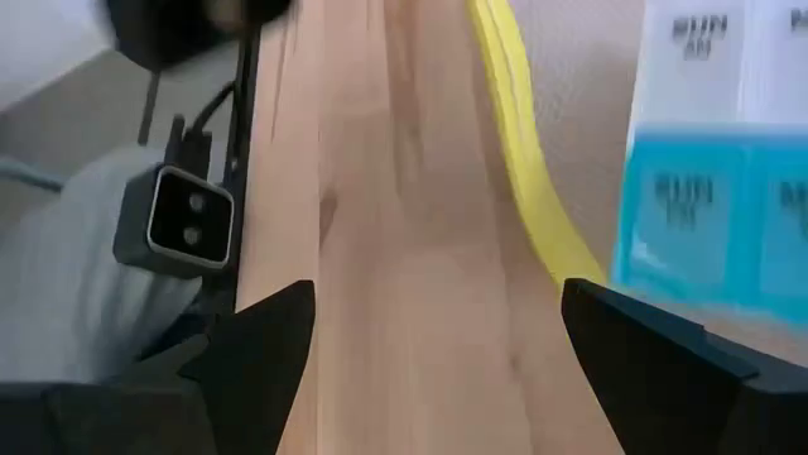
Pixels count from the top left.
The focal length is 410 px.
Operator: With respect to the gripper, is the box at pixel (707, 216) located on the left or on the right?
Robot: right
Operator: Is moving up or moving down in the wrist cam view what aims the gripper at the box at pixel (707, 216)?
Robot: up
